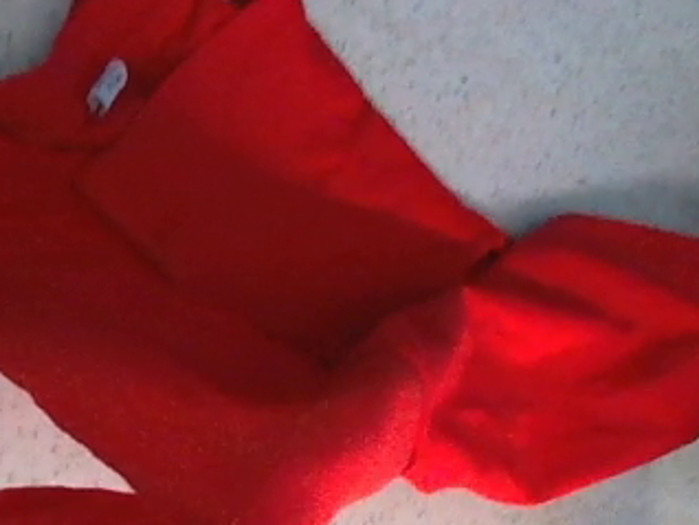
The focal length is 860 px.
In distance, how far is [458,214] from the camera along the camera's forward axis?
458mm

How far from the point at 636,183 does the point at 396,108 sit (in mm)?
198

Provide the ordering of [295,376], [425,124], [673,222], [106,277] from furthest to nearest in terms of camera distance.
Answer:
[673,222] → [425,124] → [295,376] → [106,277]

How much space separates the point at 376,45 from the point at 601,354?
0.662ft

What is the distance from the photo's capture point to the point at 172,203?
359mm

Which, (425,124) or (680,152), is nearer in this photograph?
(425,124)

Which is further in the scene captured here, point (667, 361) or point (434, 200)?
point (667, 361)

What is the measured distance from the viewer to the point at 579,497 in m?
0.537

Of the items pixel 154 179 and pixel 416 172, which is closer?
pixel 154 179

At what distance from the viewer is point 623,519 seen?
0.562 m

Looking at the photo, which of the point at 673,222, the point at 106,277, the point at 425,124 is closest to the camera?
the point at 106,277

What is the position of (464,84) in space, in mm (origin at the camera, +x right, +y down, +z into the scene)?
(61, -97, 488)

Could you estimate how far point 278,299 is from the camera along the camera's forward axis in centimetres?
39.1

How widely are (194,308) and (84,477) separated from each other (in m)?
0.086

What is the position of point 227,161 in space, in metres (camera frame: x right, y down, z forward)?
(-0.054, -0.044, 0.374)

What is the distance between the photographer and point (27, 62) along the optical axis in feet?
1.118

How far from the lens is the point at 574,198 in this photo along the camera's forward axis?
21.26 inches

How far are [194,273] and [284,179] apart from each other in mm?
63

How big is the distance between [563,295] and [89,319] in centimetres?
26.2

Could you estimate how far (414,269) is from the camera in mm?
438

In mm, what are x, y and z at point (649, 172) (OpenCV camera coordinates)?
(189, -57, 584)

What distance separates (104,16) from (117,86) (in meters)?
0.029

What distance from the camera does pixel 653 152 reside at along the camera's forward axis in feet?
1.926
